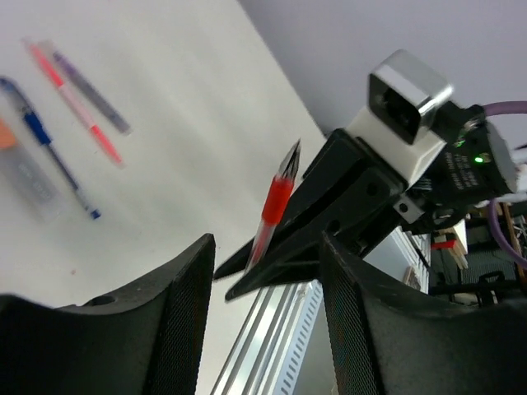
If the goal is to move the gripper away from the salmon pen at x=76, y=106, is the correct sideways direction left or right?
right
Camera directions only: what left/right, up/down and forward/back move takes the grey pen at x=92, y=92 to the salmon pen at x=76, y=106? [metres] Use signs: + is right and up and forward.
-0.011, -0.019, -0.012
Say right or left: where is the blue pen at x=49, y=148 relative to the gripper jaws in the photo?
left
